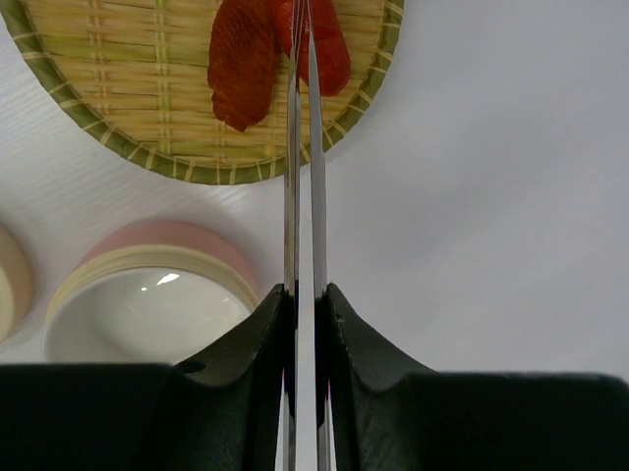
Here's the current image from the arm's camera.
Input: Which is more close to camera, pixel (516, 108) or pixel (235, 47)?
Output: Pixel (235, 47).
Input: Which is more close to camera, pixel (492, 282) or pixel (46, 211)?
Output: Pixel (46, 211).
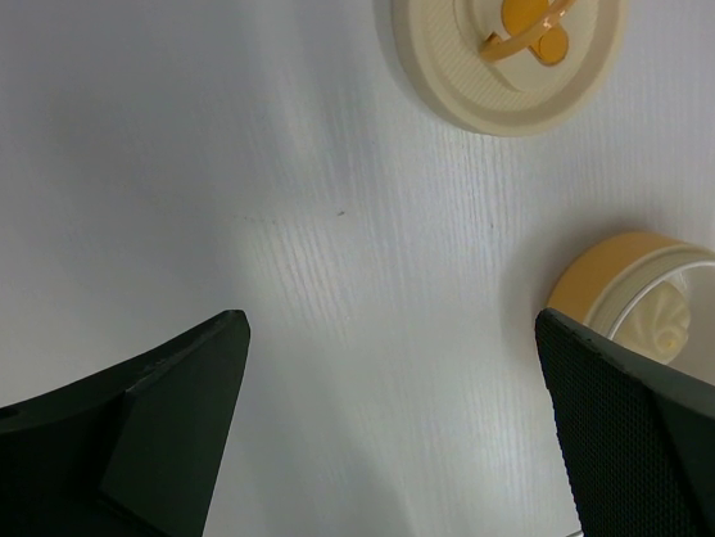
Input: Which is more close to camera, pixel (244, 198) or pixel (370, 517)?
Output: Pixel (244, 198).
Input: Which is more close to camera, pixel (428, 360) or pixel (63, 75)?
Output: Pixel (63, 75).
